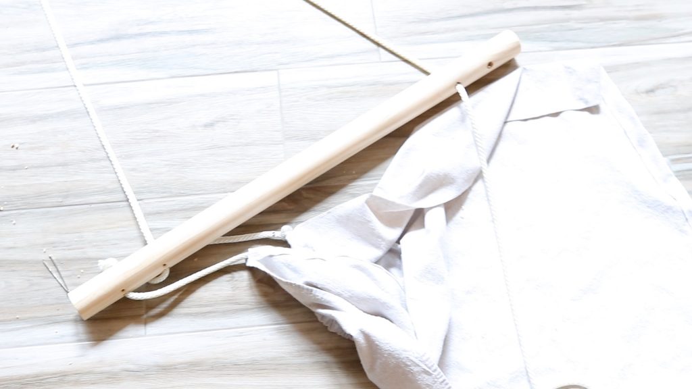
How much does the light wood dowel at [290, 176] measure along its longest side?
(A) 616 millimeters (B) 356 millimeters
A
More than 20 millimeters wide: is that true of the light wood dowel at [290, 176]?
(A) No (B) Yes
B
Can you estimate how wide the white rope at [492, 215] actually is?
8 millimeters
